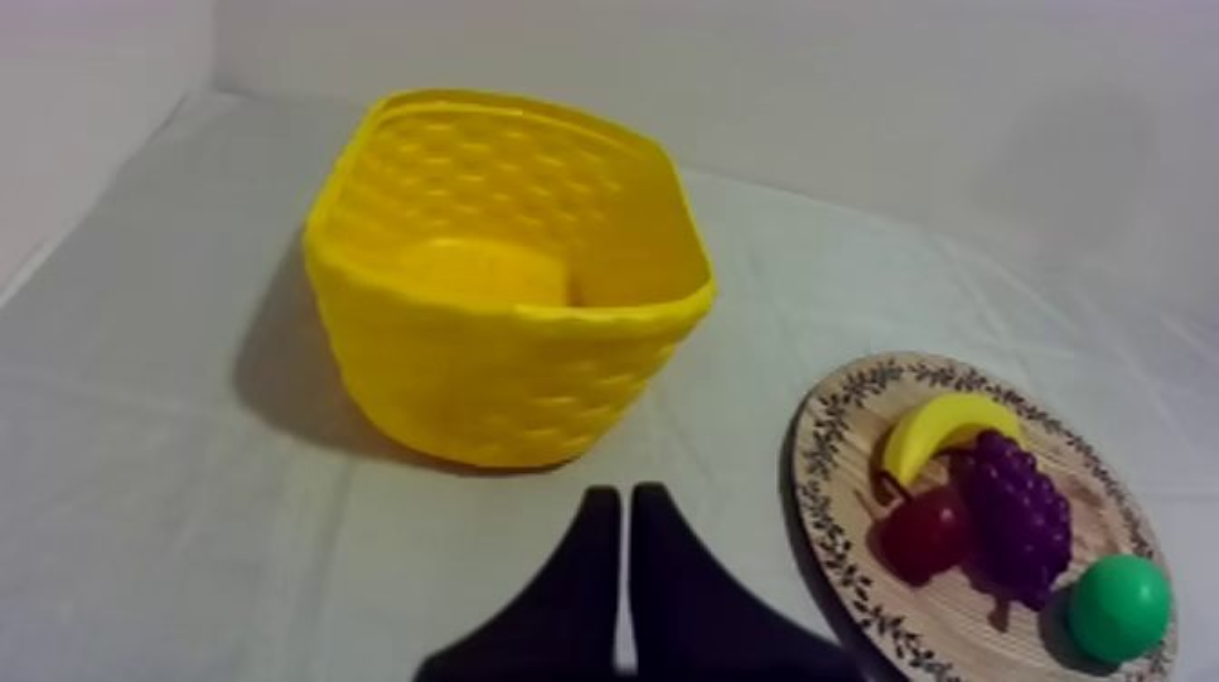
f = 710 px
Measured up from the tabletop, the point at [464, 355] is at 8.8 cm.
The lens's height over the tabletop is 28.1 cm.
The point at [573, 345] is 9.9 cm above the tabletop.
